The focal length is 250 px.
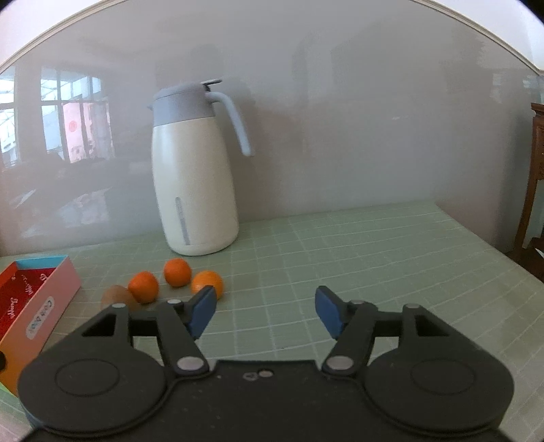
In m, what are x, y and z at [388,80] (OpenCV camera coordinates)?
(0.263, -0.326, 0.430)

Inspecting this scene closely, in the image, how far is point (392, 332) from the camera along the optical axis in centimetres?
8.2

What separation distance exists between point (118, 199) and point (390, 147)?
23.77 inches

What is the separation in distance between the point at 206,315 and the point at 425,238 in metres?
0.42

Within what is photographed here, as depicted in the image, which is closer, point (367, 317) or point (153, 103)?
point (367, 317)

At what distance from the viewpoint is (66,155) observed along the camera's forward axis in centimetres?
42.1

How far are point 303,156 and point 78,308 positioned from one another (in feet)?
1.57

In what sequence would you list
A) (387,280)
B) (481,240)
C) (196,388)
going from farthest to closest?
(481,240) → (387,280) → (196,388)

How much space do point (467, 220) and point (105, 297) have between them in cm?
87.5

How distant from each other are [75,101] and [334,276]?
1.997 feet

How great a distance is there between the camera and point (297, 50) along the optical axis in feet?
1.30

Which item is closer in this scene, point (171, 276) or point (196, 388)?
point (196, 388)

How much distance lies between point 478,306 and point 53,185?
82.6 cm

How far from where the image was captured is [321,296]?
0.12 meters

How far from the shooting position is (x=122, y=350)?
5.6cm

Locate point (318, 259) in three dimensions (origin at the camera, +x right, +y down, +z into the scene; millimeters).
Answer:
(76, 41, 365)

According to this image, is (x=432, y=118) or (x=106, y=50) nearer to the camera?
(x=106, y=50)

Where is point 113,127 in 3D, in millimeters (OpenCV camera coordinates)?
(-312, -212, 418)

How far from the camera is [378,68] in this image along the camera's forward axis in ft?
1.37

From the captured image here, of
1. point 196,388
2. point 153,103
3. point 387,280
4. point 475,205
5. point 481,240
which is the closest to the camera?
point 196,388

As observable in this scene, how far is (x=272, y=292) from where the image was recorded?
311 mm

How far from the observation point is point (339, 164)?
49.8 cm

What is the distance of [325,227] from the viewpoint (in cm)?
45.6
